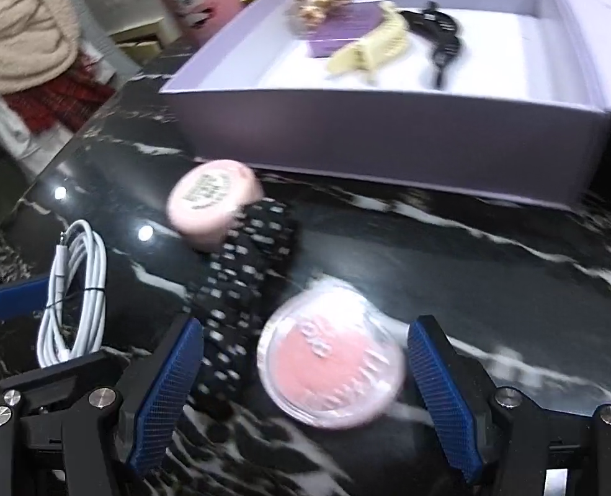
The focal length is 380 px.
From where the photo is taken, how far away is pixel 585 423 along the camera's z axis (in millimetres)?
64

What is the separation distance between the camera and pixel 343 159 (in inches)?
7.30

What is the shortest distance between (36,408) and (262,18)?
289 millimetres

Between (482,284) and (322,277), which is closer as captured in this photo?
(482,284)

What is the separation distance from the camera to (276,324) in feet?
0.491

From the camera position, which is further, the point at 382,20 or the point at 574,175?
the point at 382,20

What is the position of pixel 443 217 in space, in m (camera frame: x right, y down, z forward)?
(0.063, -0.013, 0.167)

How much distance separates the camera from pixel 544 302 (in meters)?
0.131

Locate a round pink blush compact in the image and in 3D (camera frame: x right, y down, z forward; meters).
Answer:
[331, 363], at (0.009, 0.042, 0.135)

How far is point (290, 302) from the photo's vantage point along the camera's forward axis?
15.4 centimetres

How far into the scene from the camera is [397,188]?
18.4 cm

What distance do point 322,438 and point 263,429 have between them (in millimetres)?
23

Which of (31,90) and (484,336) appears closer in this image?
(484,336)

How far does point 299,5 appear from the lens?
0.883 feet

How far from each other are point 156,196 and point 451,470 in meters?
0.221

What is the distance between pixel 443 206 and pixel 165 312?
0.144 meters

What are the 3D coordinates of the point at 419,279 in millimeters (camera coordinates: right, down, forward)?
(47, 14, 154)

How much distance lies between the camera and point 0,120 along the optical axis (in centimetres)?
62.0
